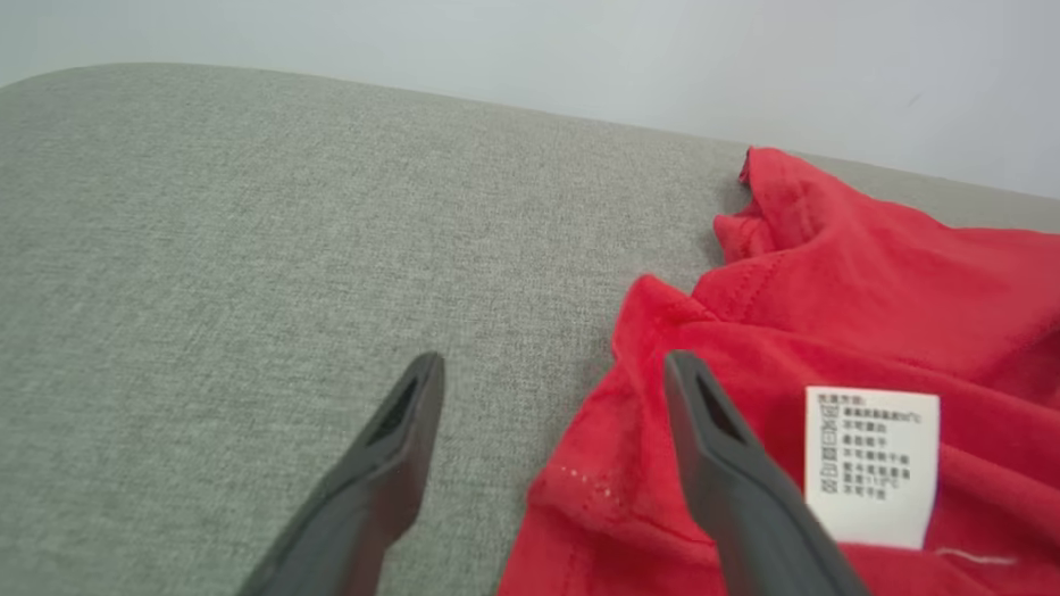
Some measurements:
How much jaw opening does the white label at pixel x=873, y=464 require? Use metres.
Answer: 0.028
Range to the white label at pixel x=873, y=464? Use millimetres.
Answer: 111
